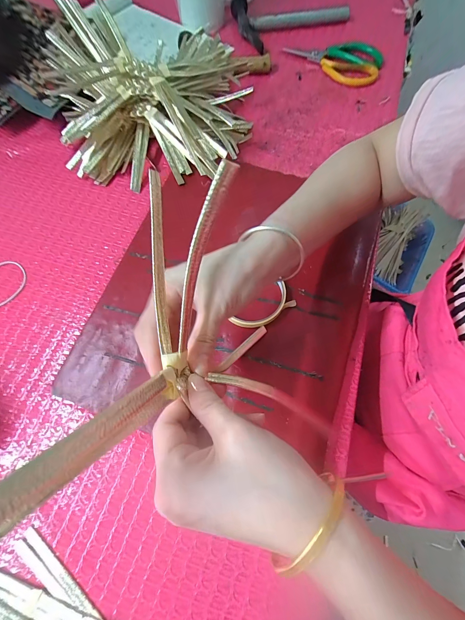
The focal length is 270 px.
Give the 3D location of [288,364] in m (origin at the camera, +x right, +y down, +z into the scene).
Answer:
(0.066, 0.067, 0.297)

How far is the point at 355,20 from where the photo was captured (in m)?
0.595

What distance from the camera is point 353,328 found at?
31.7 cm

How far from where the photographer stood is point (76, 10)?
1.471 ft

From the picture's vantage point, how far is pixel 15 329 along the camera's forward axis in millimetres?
361

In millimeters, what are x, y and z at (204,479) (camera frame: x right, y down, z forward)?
(-12, 77, 110)

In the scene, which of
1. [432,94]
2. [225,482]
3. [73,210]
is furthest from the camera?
[73,210]

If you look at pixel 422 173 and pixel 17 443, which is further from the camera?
pixel 17 443

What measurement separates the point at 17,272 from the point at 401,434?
1.849 ft

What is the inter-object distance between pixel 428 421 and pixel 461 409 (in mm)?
69

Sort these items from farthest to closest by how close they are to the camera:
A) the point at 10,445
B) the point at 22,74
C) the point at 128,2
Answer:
the point at 128,2, the point at 22,74, the point at 10,445

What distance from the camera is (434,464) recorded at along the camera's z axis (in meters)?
0.288

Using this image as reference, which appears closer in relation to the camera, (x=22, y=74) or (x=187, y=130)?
(x=187, y=130)

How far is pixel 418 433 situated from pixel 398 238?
0.886 meters

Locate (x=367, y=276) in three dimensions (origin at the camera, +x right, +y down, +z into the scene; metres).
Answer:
(0.178, -0.037, 0.352)

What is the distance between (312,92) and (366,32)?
20.4cm

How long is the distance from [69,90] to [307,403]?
22.99 inches

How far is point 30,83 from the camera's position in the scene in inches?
20.37

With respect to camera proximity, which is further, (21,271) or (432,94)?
(21,271)

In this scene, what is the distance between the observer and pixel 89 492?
0.887 feet

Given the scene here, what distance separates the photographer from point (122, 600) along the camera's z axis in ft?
0.734

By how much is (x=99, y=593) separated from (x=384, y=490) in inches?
13.49

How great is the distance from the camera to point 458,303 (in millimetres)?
207
